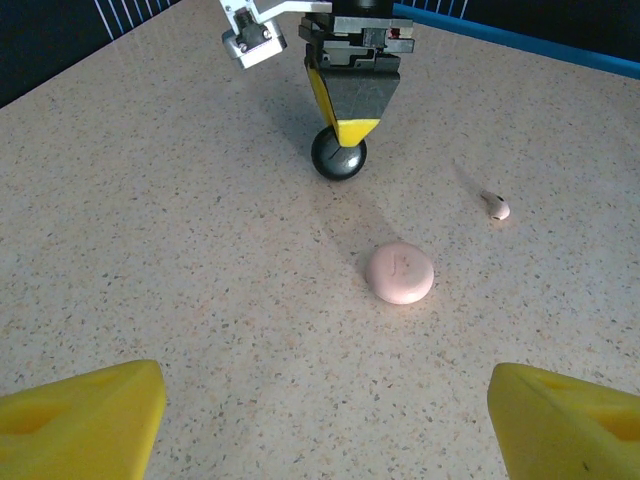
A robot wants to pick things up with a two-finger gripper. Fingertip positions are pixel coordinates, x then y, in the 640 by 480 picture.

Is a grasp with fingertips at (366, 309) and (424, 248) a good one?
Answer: Yes

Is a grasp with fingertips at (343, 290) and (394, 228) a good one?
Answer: No

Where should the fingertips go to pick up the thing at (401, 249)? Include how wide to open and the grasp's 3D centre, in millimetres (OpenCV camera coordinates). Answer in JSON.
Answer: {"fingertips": [[353, 262], [443, 294]], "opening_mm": 70, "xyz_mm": [58, 29, 293]}

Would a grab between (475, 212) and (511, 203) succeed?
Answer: Yes

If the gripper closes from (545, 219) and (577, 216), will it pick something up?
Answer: No

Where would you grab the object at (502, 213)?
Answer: [[466, 208], [524, 206]]

